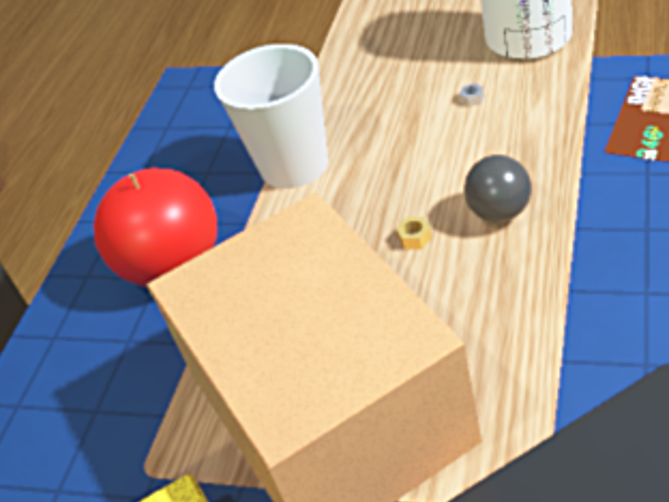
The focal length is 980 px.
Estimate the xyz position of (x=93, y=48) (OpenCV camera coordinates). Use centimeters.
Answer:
(-65.4, -55.2, 269.6)

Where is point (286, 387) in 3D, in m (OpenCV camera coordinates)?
(-0.022, 0.062, 0.452)

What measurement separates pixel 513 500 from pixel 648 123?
0.988 feet

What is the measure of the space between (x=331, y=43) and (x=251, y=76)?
145mm

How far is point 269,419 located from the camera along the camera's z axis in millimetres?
441

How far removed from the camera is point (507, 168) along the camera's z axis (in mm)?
586

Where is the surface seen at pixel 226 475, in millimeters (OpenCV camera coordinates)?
(-57, 118, 527)

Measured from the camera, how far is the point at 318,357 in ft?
1.510

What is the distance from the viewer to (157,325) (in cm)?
61.4

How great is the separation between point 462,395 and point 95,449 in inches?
8.49

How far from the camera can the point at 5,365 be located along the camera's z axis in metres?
0.617

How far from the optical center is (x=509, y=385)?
0.527 m

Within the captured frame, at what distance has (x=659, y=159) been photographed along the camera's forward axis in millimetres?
622

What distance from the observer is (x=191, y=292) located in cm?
50.7

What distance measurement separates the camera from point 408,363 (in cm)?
44.6
